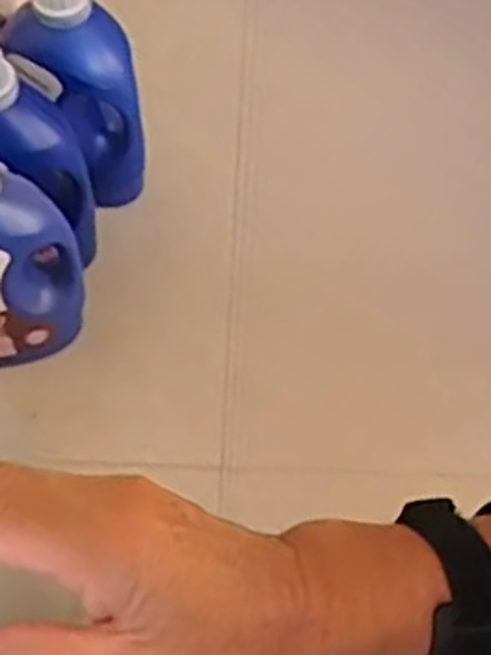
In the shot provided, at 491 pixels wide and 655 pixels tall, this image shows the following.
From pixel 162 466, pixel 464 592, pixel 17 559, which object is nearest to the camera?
pixel 17 559

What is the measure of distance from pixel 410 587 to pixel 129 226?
3.376ft

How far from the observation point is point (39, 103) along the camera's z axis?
1.12m

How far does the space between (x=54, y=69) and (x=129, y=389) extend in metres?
0.38

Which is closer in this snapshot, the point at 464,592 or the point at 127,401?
the point at 464,592

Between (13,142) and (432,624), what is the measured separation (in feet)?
2.79

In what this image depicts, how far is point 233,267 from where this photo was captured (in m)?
1.36

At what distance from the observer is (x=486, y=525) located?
39.5 centimetres

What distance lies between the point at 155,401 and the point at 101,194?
0.901 ft

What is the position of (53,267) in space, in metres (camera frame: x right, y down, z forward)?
(-0.221, -0.069, 1.204)

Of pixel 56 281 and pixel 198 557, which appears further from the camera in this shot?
pixel 56 281

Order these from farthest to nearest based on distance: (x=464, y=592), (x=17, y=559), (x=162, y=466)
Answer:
(x=162, y=466) > (x=464, y=592) > (x=17, y=559)

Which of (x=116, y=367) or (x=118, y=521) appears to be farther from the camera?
(x=116, y=367)

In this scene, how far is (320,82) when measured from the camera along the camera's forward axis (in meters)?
1.61

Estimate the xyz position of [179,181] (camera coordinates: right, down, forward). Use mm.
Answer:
(-89, -195, 1412)

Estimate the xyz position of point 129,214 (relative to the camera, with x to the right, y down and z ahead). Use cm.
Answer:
(-15.0, -14.4, 135.6)

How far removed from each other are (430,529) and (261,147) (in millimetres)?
1140

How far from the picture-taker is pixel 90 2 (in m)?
1.13

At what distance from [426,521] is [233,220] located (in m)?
1.01

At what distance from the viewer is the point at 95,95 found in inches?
47.69

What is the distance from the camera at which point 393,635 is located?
360 mm

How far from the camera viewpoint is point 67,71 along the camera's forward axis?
1189mm

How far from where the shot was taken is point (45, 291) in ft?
3.86
